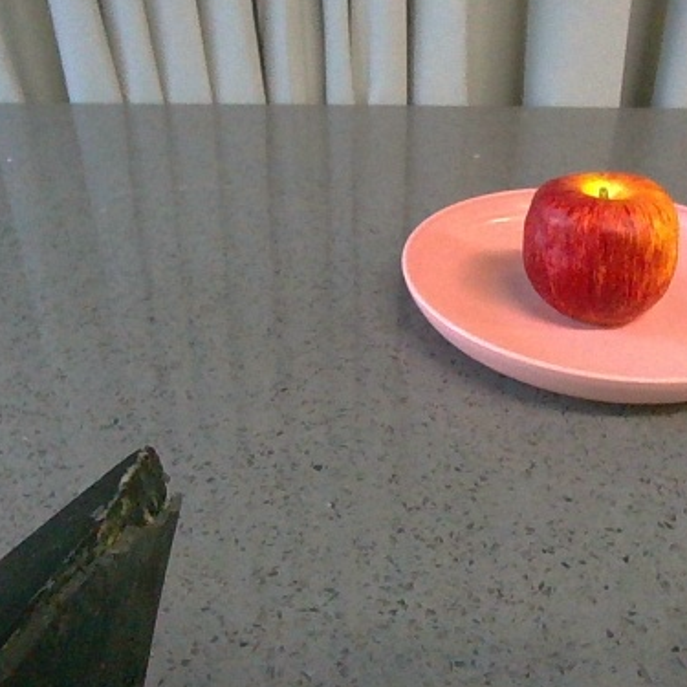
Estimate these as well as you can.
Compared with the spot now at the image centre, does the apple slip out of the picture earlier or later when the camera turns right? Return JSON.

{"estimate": "later"}

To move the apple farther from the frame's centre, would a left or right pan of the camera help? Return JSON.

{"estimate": "left"}

